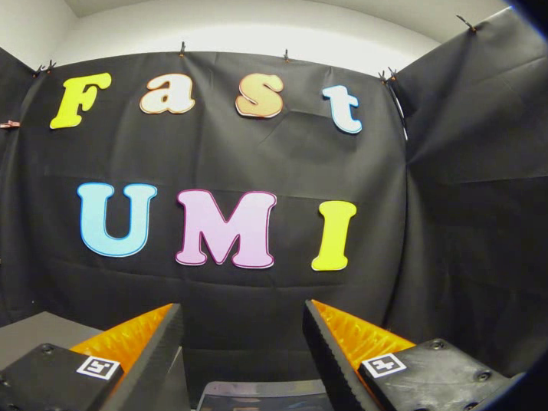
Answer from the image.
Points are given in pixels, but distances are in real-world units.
How far do you reckon point x=117, y=190 is from point x=411, y=87?
=> 142.6 centimeters.
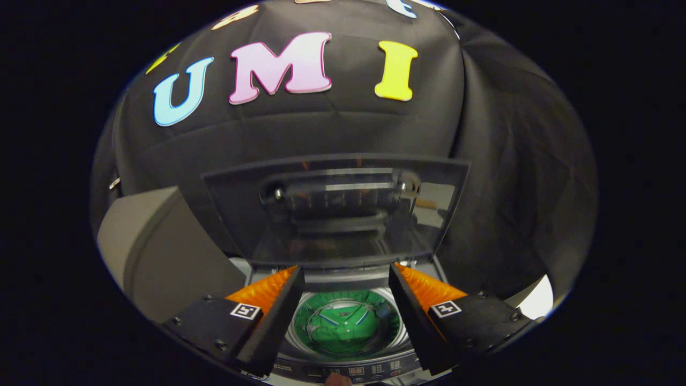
How far do you reckon point x=454, y=121 is from point x=429, y=99?
=> 17.6 centimeters.
